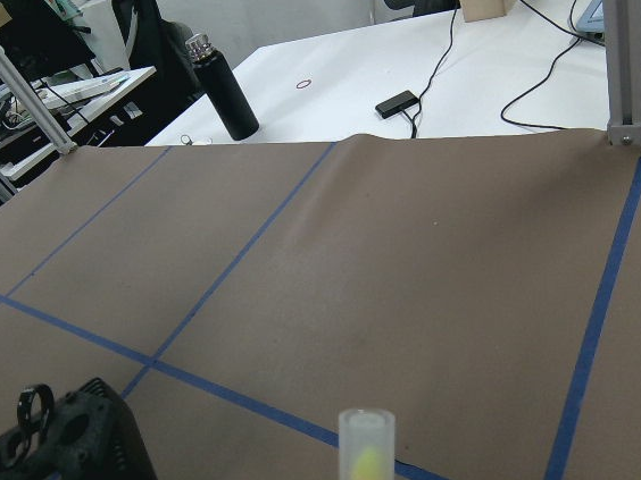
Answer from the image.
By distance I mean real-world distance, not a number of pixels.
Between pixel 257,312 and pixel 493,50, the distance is 768 mm.
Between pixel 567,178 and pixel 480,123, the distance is 363 mm.
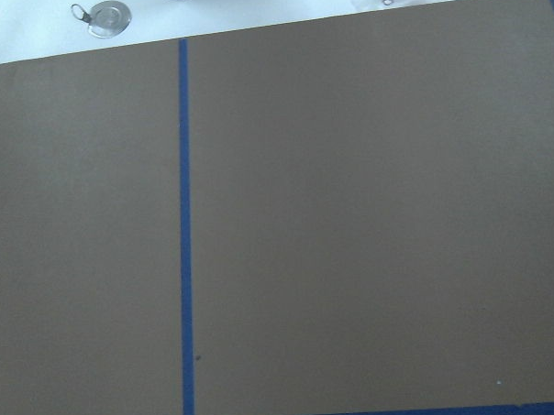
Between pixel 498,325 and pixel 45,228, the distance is 429 mm.
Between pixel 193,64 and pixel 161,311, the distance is 261 mm.
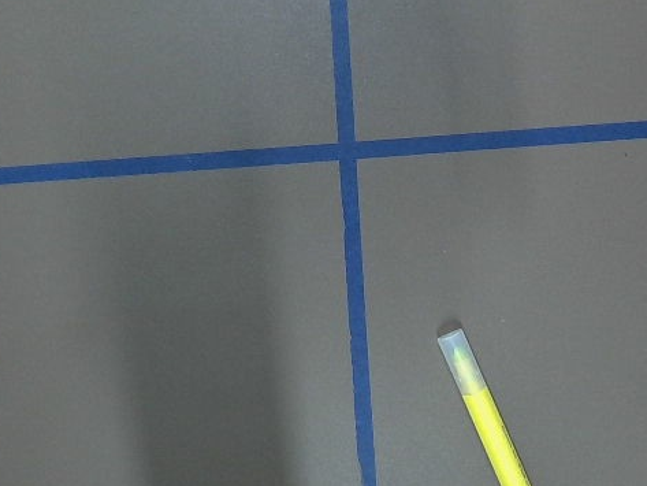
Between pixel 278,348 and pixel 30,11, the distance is 246 mm.
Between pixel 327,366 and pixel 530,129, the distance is 181 mm.
